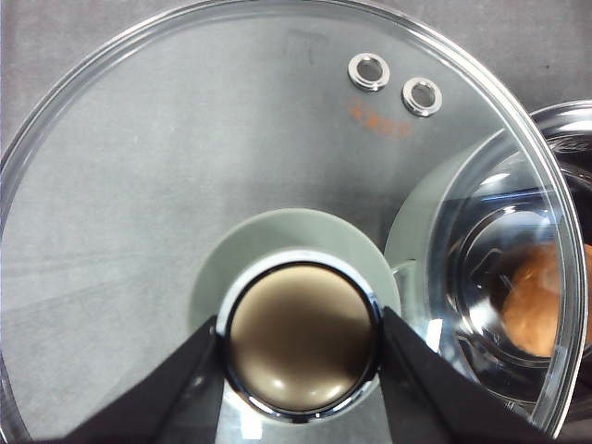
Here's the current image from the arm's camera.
Which is closer: the steamer lid at pixel x=184, y=167, the point at x=277, y=236? Reply in plain English. It's the point at x=277, y=236.
Give the depth of the point at x=407, y=69 relative to the camera. Reply in plain English. 0.434 m, roughly.
Is distance camera to the point at x=58, y=140 smaller than 0.3 m? No
What depth does the camera see the point at x=515, y=139 at? Reply in plain English. Around 0.183 m.
need distance the point at x=213, y=241 to the steamer lid at pixel x=184, y=167
Reply in plain English. Estimated: 0.082 m.
Is the point at x=213, y=241 at less than 0.18 m from the camera? No
Straight-line distance, the point at x=515, y=139 to the point at x=277, y=236? Reply in plain English. Just about 0.123 m.
